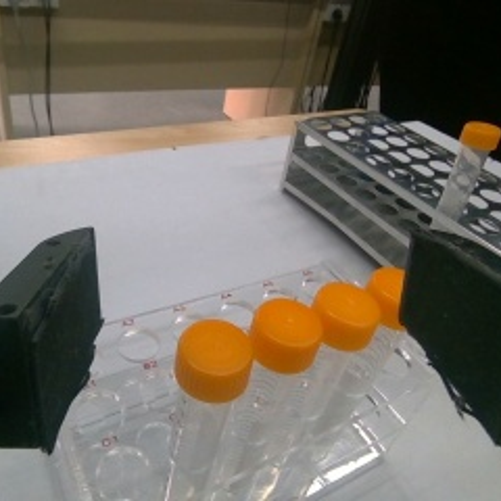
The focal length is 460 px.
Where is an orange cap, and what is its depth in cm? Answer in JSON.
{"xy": [287, 326], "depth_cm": 13.0}
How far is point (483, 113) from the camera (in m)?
1.20
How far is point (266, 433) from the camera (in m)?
0.16
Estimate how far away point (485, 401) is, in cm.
7.8
